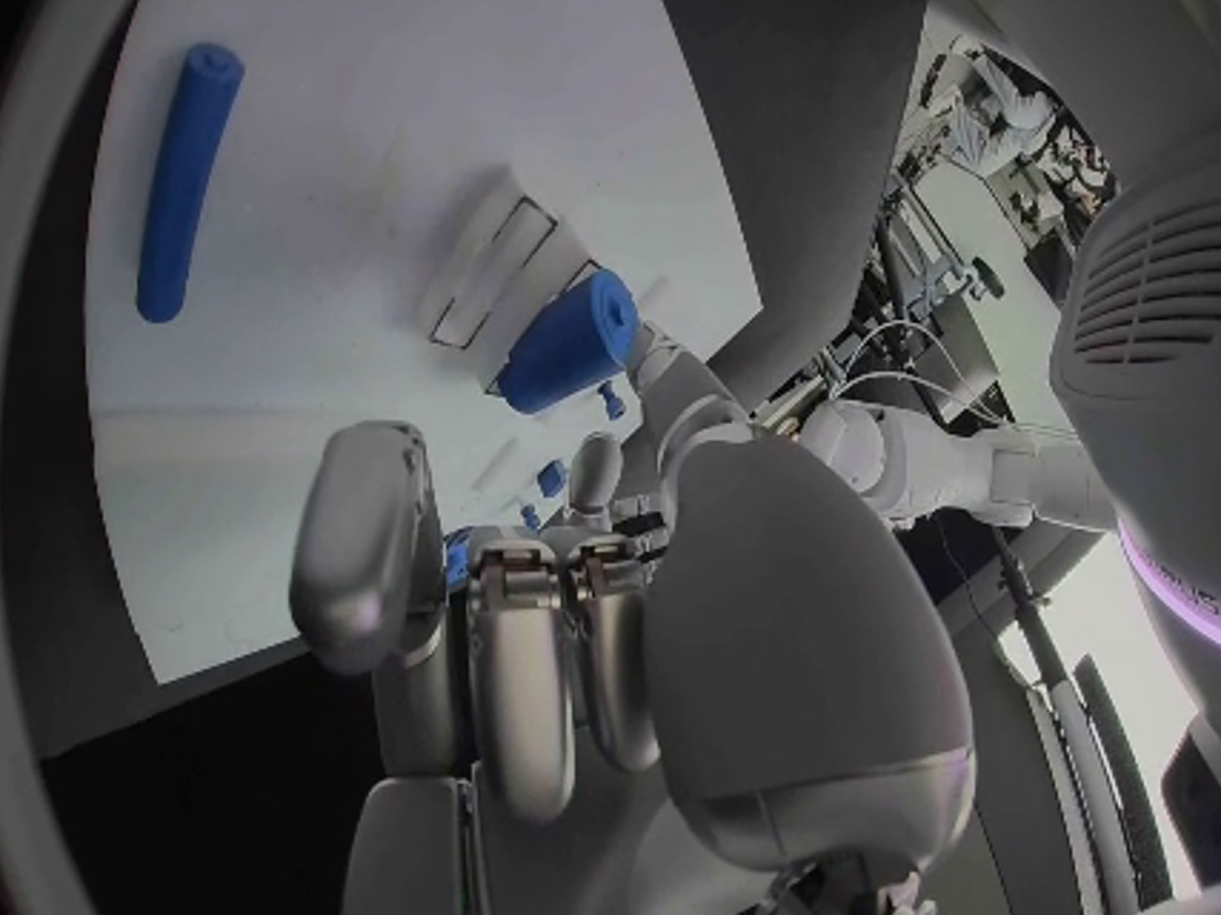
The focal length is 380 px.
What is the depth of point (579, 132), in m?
0.105
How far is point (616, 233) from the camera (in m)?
0.155
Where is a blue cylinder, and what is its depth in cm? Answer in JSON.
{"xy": [584, 338], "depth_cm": 13.4}
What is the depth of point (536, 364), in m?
0.144
